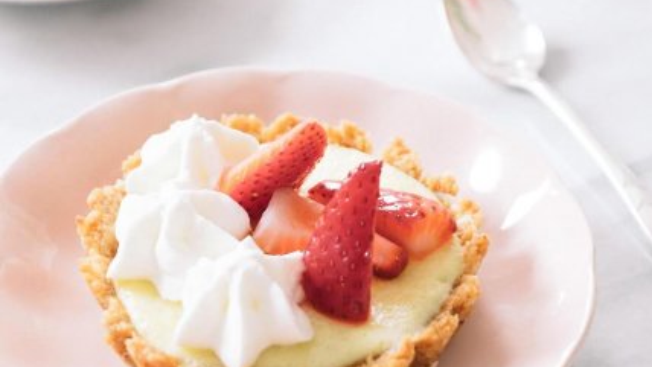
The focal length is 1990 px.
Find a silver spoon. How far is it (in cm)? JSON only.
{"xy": [521, 70], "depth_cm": 66.2}
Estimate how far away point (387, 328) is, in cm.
51.6
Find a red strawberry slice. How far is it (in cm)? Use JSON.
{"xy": [345, 248], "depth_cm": 51.2}
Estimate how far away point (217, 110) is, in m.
0.600
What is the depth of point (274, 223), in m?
0.529
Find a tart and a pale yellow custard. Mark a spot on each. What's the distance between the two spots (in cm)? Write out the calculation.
Tart: pixel (288, 245), depth: about 52.5 cm
Pale yellow custard: pixel (329, 335), depth: about 51.2 cm
Gap across the image: about 2.5 cm
Depth gap = 52.5 - 51.2 = 1.3 cm
Total distance = sqrt(gap across the image^2 + depth gap^2) = sqrt(2.5^2 + 1.3^2) = 2.8 cm
